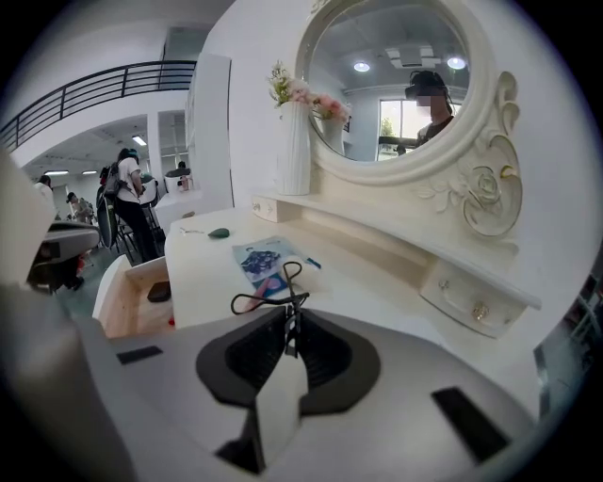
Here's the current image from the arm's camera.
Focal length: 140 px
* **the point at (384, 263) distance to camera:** 25.2 cm
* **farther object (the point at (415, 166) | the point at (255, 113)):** the point at (255, 113)
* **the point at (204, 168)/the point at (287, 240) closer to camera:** the point at (287, 240)
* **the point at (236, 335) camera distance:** 6.4 cm
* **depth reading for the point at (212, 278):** 21.4 cm
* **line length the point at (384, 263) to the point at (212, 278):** 31.8 cm
